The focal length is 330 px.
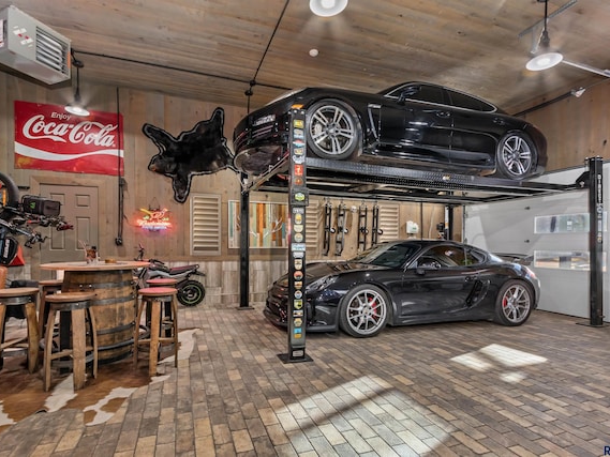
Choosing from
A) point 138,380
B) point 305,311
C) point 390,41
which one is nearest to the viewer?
point 138,380

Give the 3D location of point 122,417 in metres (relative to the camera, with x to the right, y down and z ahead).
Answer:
(-1.16, 1.21, 2.09)

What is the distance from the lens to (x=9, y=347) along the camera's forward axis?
112 inches

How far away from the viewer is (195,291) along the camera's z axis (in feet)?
19.2

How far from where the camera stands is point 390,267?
431 centimetres

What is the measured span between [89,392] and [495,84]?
22.6 ft

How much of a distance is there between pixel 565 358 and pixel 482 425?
6.59 feet

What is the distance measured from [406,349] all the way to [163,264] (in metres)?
4.09

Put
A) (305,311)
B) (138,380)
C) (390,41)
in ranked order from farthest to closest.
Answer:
(390,41)
(305,311)
(138,380)

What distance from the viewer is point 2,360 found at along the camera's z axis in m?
2.79

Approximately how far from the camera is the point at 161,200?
234 inches

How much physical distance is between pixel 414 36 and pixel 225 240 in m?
4.41

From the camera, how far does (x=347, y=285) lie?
3.90 metres

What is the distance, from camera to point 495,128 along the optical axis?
4.60 m

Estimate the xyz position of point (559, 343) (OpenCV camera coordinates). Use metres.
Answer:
(2.93, 1.33, 3.99)

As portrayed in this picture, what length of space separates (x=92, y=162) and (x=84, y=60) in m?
1.60

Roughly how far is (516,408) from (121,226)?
5.83 metres

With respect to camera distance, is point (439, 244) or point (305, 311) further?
point (439, 244)

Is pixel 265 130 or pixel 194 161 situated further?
pixel 194 161

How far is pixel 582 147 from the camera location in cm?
566

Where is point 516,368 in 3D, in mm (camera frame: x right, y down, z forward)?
(1903, 1269, 3102)

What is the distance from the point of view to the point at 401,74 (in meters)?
5.35
